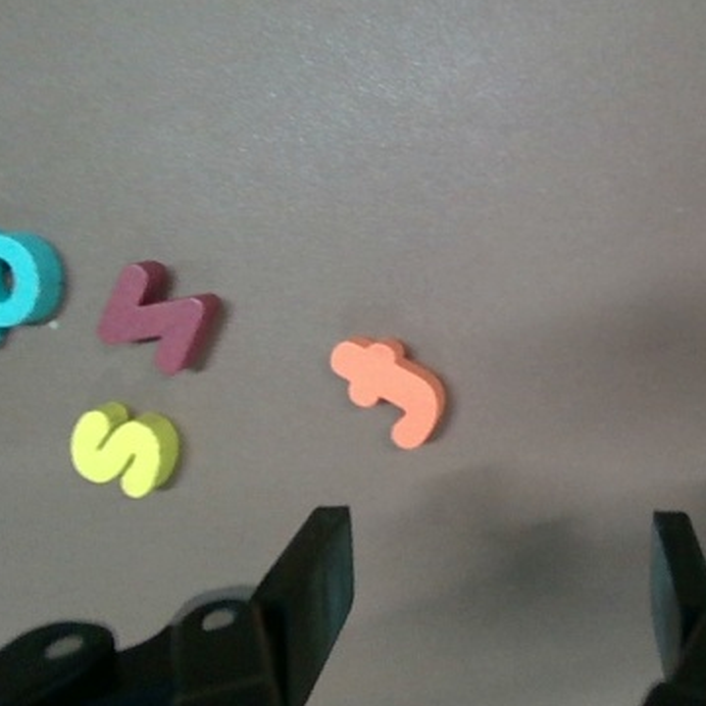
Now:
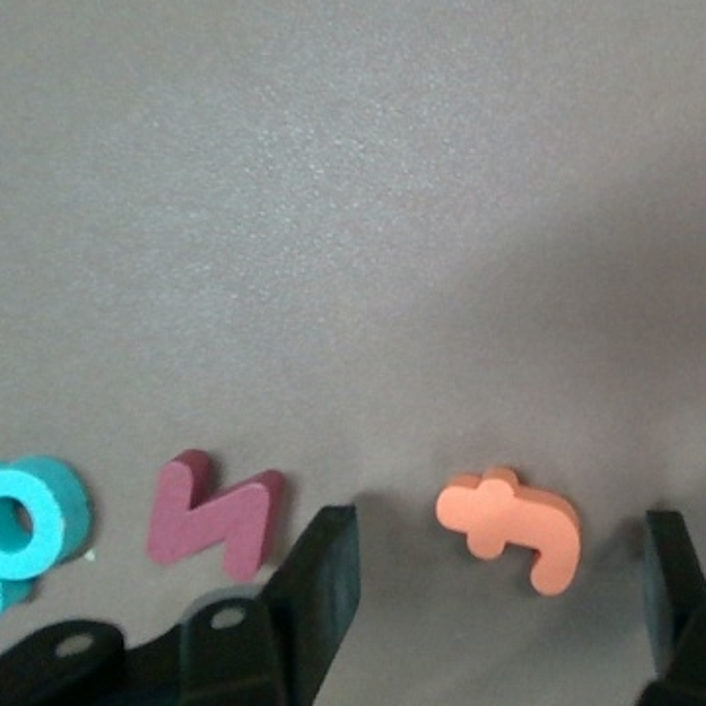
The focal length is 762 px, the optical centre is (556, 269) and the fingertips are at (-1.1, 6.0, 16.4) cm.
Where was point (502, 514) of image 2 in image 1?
[382, 374]
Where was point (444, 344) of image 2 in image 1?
[375, 230]
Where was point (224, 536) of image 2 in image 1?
[161, 334]
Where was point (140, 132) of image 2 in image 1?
out of view
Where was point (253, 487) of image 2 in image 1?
[193, 301]
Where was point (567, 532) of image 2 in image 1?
[430, 403]
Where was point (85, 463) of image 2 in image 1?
[66, 249]
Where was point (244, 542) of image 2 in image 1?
[174, 343]
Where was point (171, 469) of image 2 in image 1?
[131, 270]
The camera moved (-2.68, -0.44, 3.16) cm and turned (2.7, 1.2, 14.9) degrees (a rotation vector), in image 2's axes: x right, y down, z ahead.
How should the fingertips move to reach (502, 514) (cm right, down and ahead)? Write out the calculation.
In image 1: (382, 374)
Lens distortion: small
Without the rotation = (382, 374) rotated by (-2.7, -1.2, -14.9) degrees = (402, 455)
Parallax in x = 402 - 502 = -100 px
Pixels from centre = 402 - 556 = -154 px
Depth = (focal length * move right - pixels from centre * move ahead) / parallax = (762 * (-2.68) - (-154) * 3.16) / (-100) = (-2042.16 - (-486.64)) / (-100) = -1555.52 / (-100) = 15.6 cm
Right of the camera = (x - centre x) * depth / focal length = (502 - 556) * 15.6 / 762 = -1.1 cm
Down from the camera = (y - centre y) * depth / focal length = (514 - 269) * 15.6 / 762 = 5.0 cm
From the fingertips = (right, down, depth) - fingertips = (-1.1, 5.0, 15.6) - (-1.1, 6.0, 16.4) = (0.0, -1.0, -0.8) cm
Between the fingers? maybe
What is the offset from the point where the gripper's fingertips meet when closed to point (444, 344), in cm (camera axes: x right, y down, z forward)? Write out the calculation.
In image 1: (375, 230)
Lens distortion: small
Without the rotation = (375, 230) rotated by (-2.7, -1.2, -14.9) degrees = (359, 316)
Parallax in x = 359 - 444 = -85 px
Pixels from centre = 359 - 556 = -197 px
Depth = (focal length * move right - pixels from centre * move ahead) / parallax = (762 * (-2.68) - (-197) * 3.16) / (-85) = (-2042.16 - (-622.52)) / (-85) = -1419.64 / (-85) = 16.7 cm
Right of the camera = (x - centre x) * depth / focal length = (444 - 556) * 16.7 / 762 = -2.5 cm
Down from the camera = (y - centre y) * depth / focal length = (344 - 269) * 16.7 / 762 = 1.6 cm
From the fingertips = (right, down, depth) - fingertips = (-2.5, 1.6, 16.7) - (-1.1, 6.0, 16.4) = (-1.4, -4.4, 0.3) cm
Between the fingers? no
